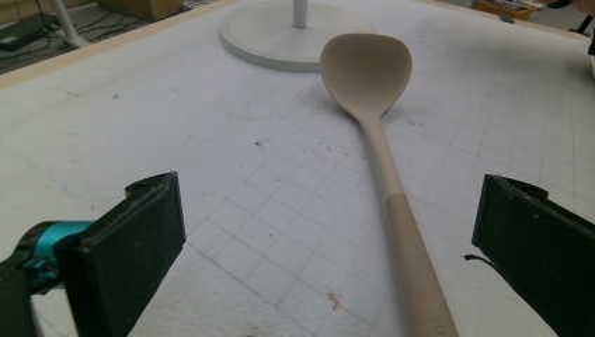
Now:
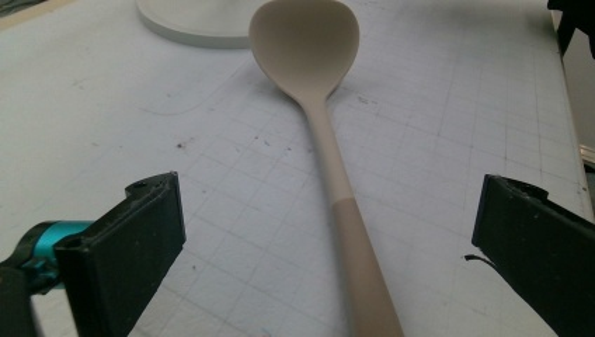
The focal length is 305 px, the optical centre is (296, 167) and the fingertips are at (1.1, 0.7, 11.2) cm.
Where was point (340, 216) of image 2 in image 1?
[393, 207]
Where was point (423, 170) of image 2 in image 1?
[463, 183]
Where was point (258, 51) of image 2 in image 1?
[327, 76]
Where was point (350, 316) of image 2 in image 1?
[399, 286]
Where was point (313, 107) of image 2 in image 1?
[369, 122]
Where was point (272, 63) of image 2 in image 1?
[337, 86]
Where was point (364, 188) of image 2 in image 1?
[411, 192]
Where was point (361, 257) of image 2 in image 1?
[410, 241]
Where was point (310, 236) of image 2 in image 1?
[365, 223]
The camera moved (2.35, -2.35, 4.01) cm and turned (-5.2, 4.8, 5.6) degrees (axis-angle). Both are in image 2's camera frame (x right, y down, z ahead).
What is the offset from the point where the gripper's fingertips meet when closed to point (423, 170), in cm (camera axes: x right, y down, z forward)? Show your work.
In image 1: (463, 183)
Lens distortion: small
Corrected for the turn = (463, 183) rotated by (5.2, -4.8, -5.6) degrees = (431, 141)
Shift in y = 141 - 170 = -29 px
Pixels from centre = 141 - 167 = -26 px
Depth = (focal length · move down - pixels from centre · move ahead) / shift = (305 · (-2.35) - (-26) · 4.01) / (-29) = (-716.75 - (-104.26)) / (-29) = -612.49 / (-29) = 21.1 cm
Right of the camera = (x - centre x) · depth / focal length = (423 - 296) · 21.1 / 305 = 8.8 cm
Down from the camera = (y - centre y) · depth / focal length = (170 - 167) · 21.1 / 305 = 0.2 cm
From the fingertips = (right, down, depth) - fingertips = (8.8, 0.2, 21.1) - (1.1, 0.7, 11.2) = (7.7, -0.5, 9.9) cm
Is that point where the fingertips would close? no
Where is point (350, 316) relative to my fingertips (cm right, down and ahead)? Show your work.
In image 1: (399, 286)
Lens distortion: small
Corrected for the turn = (399, 286) rotated by (5.2, -4.8, -5.6) degrees = (378, 244)
Shift in y = 244 - 316 = -72 px
Pixels from centre = 244 - 167 = 77 px
Depth = (focal length · move down - pixels from centre · move ahead) / shift = (305 · (-2.35) - 77 · 4.01) / (-72) = (-716.75 - 308.77) / (-72) = -1025.52 / (-72) = 14.2 cm
Right of the camera = (x - centre x) · depth / focal length = (350 - 296) · 14.2 / 305 = 2.5 cm
Down from the camera = (y - centre y) · depth / focal length = (316 - 167) · 14.2 / 305 = 6.9 cm
From the fingertips = (right, down, depth) - fingertips = (2.5, 6.9, 14.2) - (1.1, 0.7, 11.2) = (1.4, 6.2, 3.0) cm
Is that point where the fingertips would close? no
